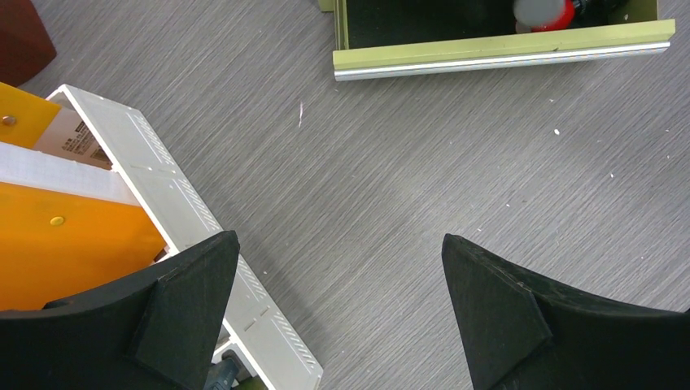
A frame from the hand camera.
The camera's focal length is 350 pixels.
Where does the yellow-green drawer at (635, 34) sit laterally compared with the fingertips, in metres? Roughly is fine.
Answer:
0.21 m right or so.
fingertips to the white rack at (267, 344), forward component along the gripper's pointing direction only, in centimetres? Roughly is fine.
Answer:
That'd be 1 cm.
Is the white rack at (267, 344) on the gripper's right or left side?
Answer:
The white rack at (267, 344)? left.
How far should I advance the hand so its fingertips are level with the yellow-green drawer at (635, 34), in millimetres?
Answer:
Estimated 162 mm.
